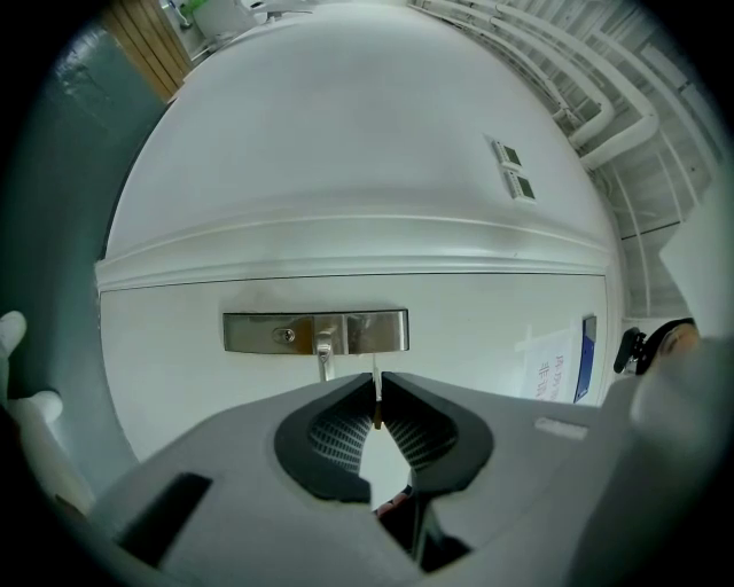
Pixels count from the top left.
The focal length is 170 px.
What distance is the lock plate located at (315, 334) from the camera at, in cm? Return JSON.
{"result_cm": 26.6}

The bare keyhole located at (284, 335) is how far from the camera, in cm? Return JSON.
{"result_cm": 26.2}

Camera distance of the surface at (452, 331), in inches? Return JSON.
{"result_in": 11.4}

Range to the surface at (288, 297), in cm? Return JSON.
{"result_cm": 27.2}

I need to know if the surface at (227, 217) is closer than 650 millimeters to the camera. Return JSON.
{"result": true}

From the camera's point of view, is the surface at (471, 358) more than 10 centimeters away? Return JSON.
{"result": true}

